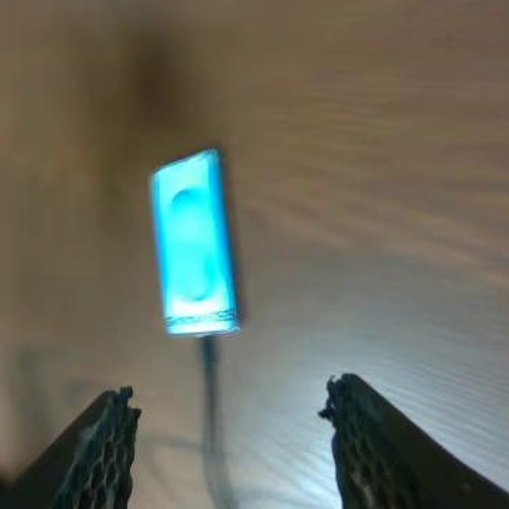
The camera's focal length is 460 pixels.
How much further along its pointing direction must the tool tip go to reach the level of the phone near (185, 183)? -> The phone near (185, 183): 0.300 m.
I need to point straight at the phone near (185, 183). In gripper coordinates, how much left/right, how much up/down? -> Go 0.026 m to the left and 0.036 m down.
